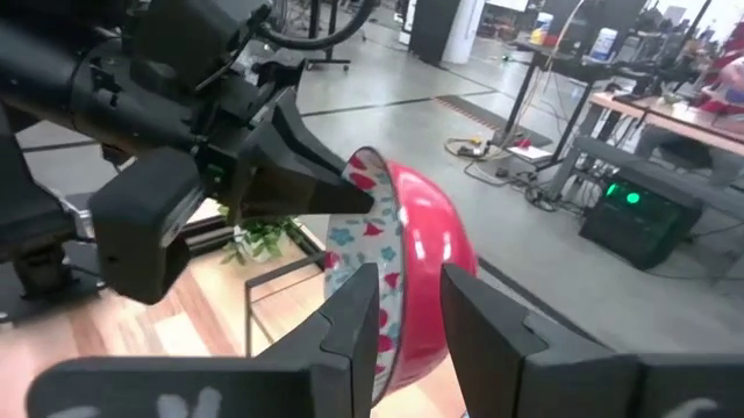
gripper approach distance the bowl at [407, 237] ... 1 in.
